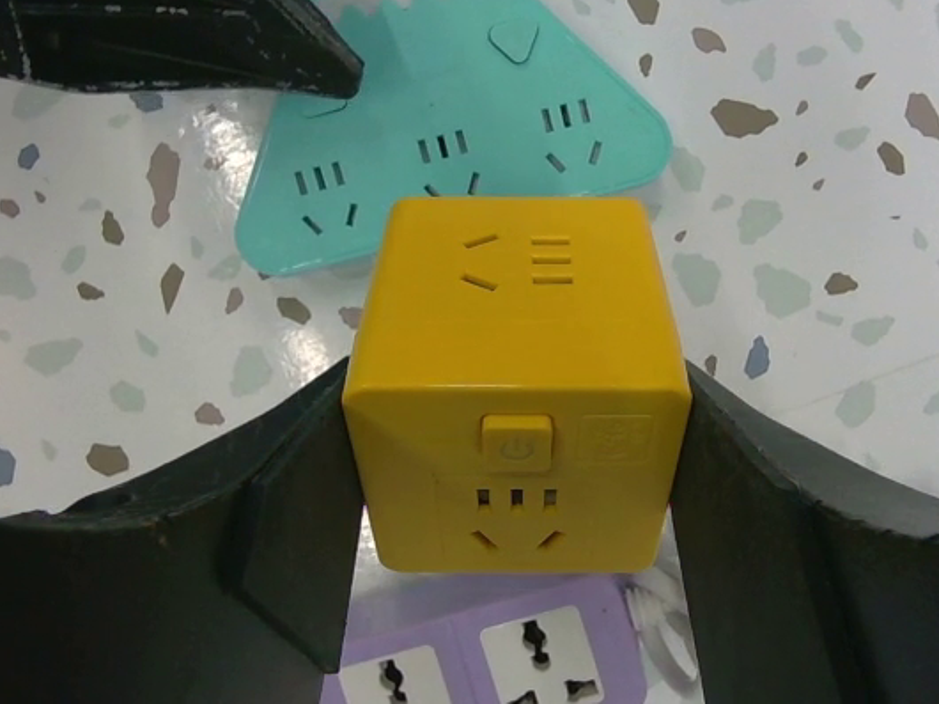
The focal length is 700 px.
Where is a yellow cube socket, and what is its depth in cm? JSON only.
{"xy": [514, 385], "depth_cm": 11.2}
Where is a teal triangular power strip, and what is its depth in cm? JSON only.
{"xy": [457, 119], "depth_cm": 22.7}
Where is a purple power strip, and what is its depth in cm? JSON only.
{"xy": [511, 660], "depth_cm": 22.5}
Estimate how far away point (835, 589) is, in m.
0.065
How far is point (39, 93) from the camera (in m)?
0.260
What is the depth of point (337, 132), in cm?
22.5
